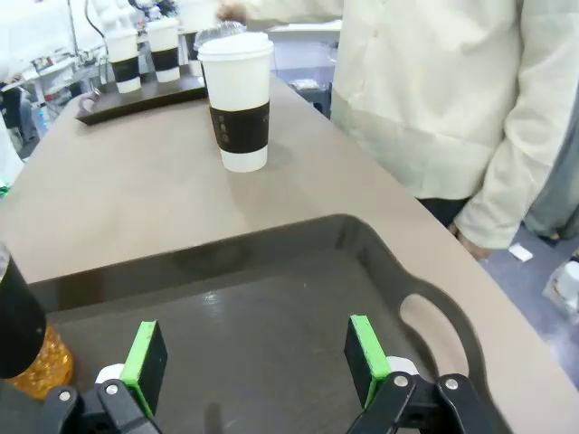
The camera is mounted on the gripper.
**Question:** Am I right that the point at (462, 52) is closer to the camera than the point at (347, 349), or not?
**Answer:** nope

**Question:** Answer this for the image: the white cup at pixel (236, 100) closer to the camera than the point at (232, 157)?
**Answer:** yep

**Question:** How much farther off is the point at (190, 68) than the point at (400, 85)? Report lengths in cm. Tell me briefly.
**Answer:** Looks like 41.8 cm.

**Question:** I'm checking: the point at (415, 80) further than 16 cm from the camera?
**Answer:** yep

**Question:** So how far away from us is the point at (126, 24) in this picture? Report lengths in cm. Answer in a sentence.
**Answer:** The camera is 202.8 cm from the point at (126, 24).

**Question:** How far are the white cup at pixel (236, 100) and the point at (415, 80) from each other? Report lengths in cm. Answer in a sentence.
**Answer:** They're about 24.5 cm apart.

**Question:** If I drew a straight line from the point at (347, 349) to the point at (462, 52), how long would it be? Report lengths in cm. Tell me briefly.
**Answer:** ~40.7 cm

